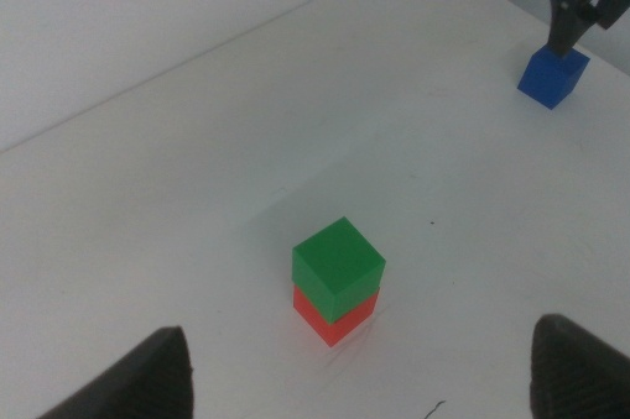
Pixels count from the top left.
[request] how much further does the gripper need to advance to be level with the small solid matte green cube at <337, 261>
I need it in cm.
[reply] 25.5 cm ahead.
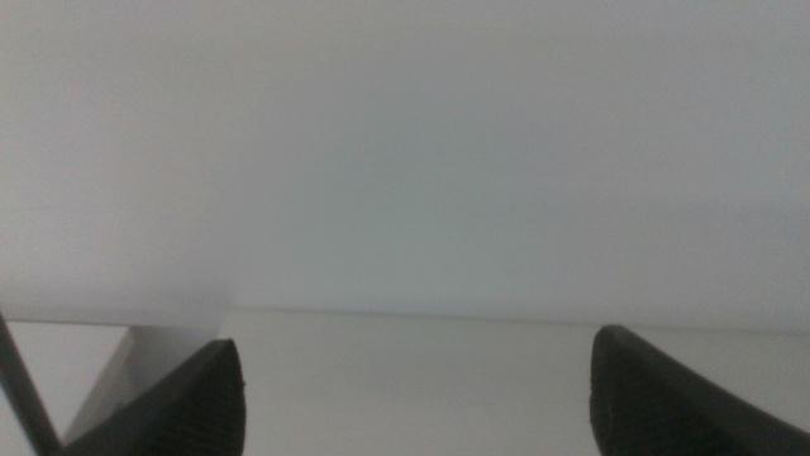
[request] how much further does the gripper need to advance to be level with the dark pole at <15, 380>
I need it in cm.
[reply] 22.9 cm ahead.
